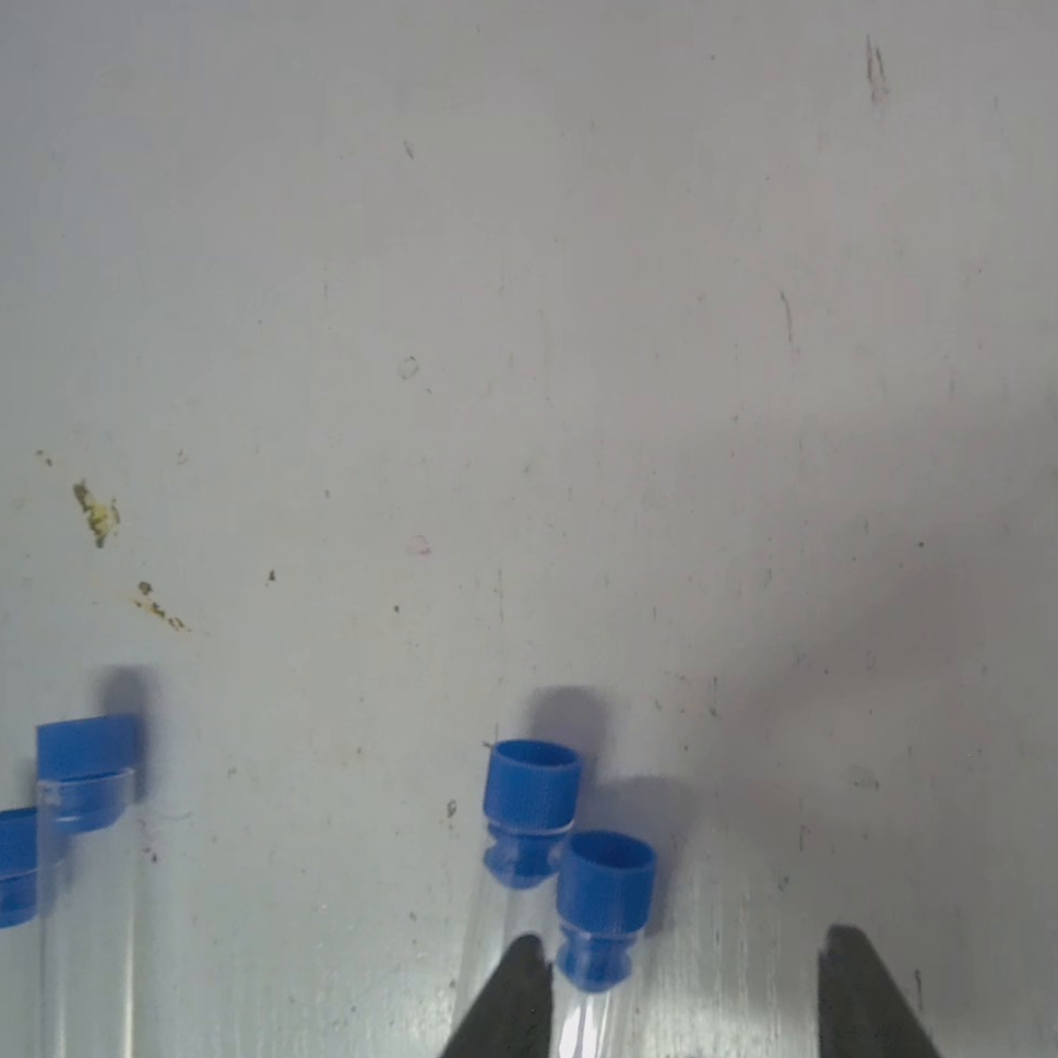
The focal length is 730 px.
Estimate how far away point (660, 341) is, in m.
0.125
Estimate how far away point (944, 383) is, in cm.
11.3
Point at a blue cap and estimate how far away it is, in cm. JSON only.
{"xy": [535, 774], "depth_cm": 11.7}
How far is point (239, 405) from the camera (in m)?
0.147
